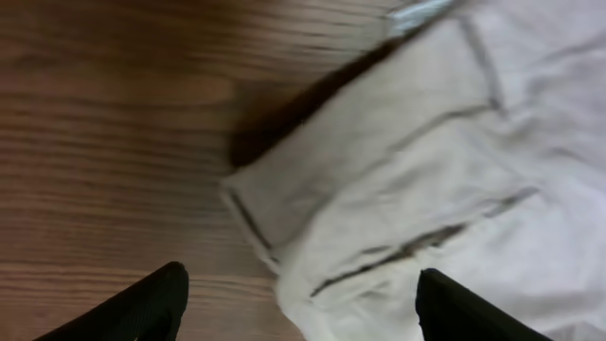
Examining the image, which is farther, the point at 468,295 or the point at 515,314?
the point at 515,314

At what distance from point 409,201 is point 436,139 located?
39 millimetres

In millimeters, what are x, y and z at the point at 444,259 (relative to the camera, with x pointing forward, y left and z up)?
(202, -93, -58)

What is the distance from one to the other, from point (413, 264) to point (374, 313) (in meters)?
0.05

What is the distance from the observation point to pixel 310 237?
18.3 cm

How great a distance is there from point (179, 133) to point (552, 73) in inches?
7.19

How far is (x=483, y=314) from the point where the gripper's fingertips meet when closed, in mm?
50

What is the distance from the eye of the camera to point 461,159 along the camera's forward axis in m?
0.17

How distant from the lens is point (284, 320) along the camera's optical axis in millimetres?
220

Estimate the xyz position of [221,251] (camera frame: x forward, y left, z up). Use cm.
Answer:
(18.5, 5.0, -4.8)

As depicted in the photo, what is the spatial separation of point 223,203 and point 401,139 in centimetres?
10.0

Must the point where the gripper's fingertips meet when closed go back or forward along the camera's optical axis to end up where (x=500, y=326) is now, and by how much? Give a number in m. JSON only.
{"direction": "back", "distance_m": 0.035}

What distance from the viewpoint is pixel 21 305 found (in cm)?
19.4

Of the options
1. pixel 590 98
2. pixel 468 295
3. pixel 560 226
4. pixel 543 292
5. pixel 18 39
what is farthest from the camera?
pixel 543 292

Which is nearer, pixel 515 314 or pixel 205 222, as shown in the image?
pixel 205 222

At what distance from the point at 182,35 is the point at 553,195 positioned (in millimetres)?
221

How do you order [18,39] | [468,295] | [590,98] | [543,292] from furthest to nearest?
[543,292] > [590,98] > [18,39] > [468,295]

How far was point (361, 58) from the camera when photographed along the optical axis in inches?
5.41

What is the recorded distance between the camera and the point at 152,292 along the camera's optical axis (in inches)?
2.94

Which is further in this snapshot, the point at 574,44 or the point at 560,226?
the point at 560,226

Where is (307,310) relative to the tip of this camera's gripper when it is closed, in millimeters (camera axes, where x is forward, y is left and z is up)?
(120, -3, -64)

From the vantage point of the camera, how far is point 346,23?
130mm

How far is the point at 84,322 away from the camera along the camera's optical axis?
58mm

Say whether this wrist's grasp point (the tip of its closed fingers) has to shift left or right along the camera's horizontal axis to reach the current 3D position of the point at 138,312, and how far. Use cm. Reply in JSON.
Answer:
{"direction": "left", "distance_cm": 3.6}

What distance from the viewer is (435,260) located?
0.20m

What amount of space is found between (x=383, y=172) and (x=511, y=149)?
7.1 cm

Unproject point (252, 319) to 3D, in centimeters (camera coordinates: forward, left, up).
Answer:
(21.6, 3.7, -10.5)
